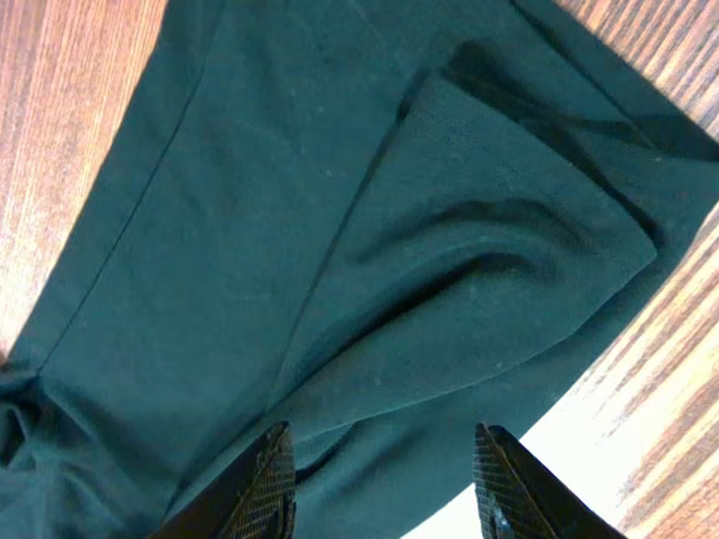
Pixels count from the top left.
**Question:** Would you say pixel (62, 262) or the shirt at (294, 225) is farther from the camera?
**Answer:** Pixel (62, 262).

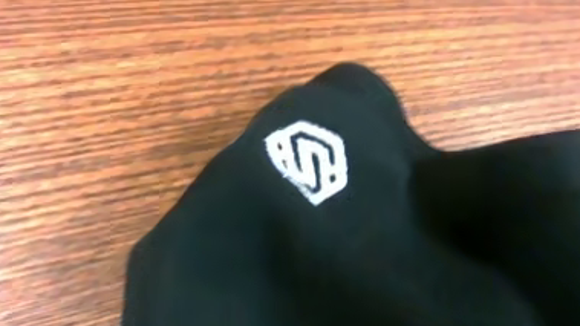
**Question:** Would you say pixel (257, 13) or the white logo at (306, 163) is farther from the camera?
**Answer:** Pixel (257, 13).

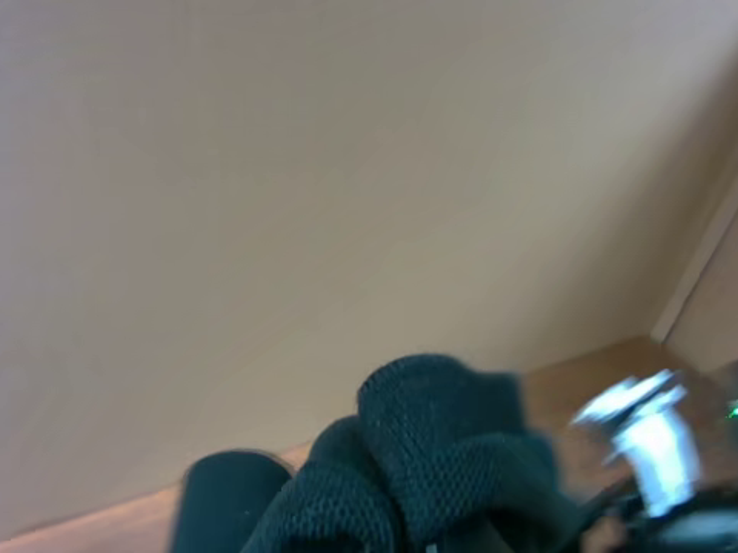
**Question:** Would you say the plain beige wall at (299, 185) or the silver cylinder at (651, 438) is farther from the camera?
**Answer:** The plain beige wall.

